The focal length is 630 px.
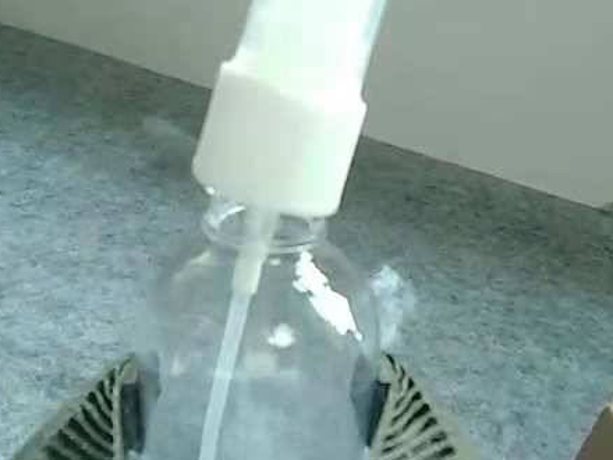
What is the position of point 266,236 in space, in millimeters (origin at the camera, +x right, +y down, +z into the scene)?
(-6, 1, 91)

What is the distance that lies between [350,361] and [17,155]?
0.331m

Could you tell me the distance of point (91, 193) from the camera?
354 millimetres

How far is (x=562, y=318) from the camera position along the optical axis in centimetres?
32.2

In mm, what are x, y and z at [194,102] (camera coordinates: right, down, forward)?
(-85, -97, 475)

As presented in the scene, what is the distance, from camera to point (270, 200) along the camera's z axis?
8.5cm

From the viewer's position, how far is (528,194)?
1.389 feet

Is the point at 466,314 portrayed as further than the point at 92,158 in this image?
No

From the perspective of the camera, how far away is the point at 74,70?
49.3 centimetres

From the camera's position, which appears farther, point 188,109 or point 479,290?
point 188,109

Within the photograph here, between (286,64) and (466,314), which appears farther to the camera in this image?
(466,314)

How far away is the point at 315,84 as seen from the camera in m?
0.080

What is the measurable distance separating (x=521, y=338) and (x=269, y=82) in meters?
0.259

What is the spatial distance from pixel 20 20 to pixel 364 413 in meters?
0.555

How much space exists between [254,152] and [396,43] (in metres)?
0.368

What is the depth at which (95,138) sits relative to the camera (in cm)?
40.7

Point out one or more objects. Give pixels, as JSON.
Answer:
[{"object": "bottle", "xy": [258, 442]}]

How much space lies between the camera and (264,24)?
0.261 feet
